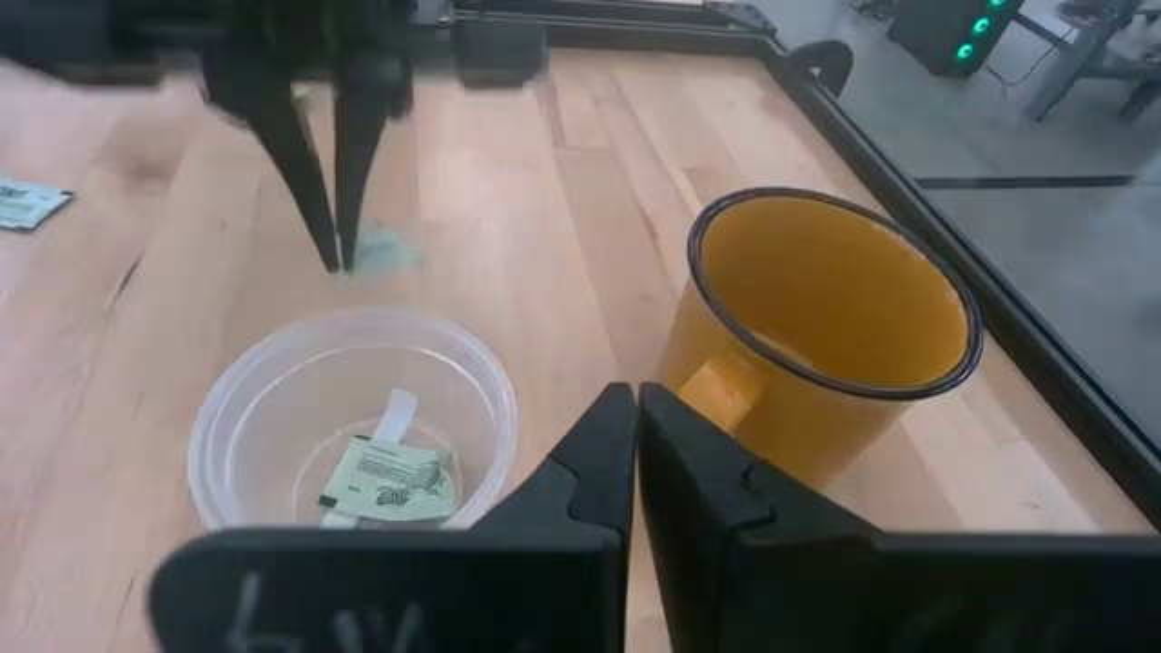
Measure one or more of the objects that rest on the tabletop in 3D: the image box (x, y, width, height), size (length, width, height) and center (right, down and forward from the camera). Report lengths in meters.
clear plastic bowl: [189, 308, 328, 220], [0.102, 0.086, 0.054], [-0.078, 0.043, 0.224] m

